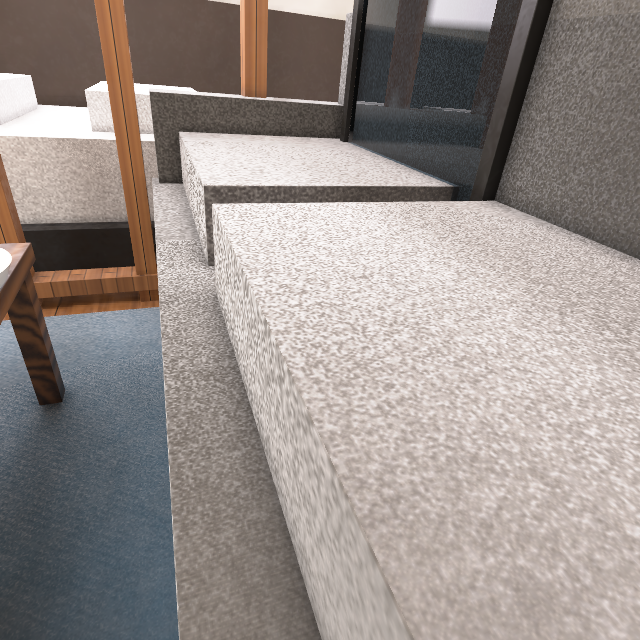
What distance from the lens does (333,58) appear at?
2.62 metres

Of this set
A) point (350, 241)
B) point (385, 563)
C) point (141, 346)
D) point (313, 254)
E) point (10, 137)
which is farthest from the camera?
point (10, 137)

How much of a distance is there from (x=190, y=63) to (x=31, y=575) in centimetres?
256.4

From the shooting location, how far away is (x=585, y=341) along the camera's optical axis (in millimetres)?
358

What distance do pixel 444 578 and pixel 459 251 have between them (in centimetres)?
42.4

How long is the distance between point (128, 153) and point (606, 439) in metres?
1.41

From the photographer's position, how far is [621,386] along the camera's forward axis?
0.30 meters

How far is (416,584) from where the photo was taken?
172mm

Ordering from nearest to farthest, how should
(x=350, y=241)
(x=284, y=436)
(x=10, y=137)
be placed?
(x=284, y=436), (x=350, y=241), (x=10, y=137)

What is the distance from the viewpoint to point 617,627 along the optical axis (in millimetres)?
164

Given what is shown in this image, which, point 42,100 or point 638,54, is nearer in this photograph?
point 638,54

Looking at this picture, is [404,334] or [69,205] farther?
[69,205]

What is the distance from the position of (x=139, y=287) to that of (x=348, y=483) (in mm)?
1462

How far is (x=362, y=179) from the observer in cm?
85.9

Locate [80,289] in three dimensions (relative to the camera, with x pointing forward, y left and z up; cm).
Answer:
(143.1, 82.8, 10.5)

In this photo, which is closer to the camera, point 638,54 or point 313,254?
point 313,254

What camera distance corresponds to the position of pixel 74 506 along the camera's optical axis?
2.637 feet

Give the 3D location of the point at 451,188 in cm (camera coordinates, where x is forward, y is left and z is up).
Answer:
(87.8, -27.9, 27.9)

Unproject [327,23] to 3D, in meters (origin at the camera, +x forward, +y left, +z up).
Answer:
(2.517, -0.046, 1.803)

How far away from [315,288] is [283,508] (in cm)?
20.0

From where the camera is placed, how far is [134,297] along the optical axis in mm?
1562

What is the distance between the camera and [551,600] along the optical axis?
17.1 centimetres

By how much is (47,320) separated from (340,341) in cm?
136.2
